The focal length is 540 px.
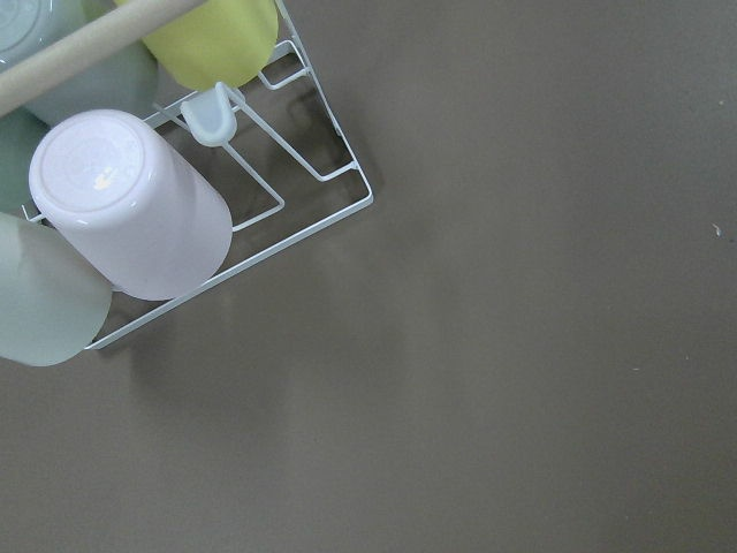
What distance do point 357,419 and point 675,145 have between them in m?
0.279

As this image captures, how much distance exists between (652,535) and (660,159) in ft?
0.785

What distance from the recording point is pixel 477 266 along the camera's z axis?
1.176 ft

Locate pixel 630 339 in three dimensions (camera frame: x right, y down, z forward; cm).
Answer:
(16.8, 3.8, 34.3)

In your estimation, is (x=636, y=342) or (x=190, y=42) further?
(x=636, y=342)

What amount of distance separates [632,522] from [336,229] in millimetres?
265

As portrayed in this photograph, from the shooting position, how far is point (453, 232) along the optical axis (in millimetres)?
363

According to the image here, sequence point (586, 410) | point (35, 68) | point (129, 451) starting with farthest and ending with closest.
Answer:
point (129, 451), point (586, 410), point (35, 68)

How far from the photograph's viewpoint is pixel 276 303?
1.209 feet

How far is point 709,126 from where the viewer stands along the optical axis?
1.164 ft

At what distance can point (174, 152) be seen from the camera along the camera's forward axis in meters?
0.242

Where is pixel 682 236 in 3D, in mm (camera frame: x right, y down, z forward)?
(204, -28, 348)

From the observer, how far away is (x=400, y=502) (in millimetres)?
345

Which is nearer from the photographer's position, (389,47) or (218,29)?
(218,29)

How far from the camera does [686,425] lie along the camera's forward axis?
1.095 ft

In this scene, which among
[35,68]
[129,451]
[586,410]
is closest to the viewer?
[35,68]

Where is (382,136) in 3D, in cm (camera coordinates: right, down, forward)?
(1.0, -10.0, 37.6)

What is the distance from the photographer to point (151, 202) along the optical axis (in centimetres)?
22.5

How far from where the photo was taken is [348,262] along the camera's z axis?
1.205ft

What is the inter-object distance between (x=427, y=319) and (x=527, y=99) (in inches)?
6.56

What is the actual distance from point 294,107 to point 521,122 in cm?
15.9

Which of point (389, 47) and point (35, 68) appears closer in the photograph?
point (35, 68)

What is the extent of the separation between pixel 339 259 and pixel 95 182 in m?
0.178
